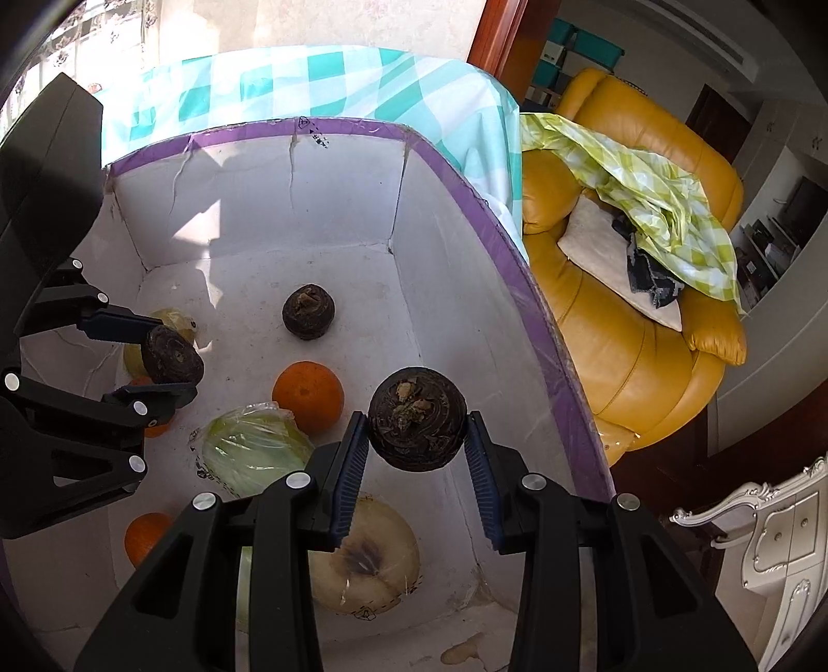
1. If a robot asked for the item further right, in the camera's view, chose wrongly, which did it take, the round dark fruit near x=171, y=357 or the rounder dark fruit near x=418, y=409?
the round dark fruit
2. A person faces the camera. To push the rounder dark fruit near x=418, y=409 toward the round dark fruit near x=171, y=357, which way should they slide it, their left or right?
right
